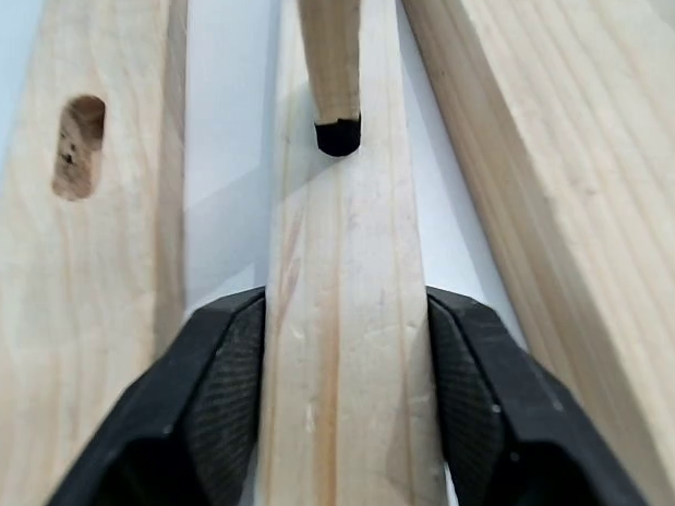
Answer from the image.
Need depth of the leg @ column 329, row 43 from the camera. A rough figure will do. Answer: Around 7 cm.
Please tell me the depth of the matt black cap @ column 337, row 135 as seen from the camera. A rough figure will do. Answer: Around 9 cm.
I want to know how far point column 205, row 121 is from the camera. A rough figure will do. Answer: Around 13 cm.
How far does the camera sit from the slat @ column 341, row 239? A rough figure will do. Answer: Around 9 cm.
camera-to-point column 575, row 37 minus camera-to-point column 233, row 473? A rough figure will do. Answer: Around 5 cm.
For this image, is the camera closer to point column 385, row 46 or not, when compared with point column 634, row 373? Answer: No.
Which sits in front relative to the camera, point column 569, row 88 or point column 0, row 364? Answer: Point column 0, row 364.
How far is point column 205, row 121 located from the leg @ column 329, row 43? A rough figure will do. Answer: Around 8 cm.
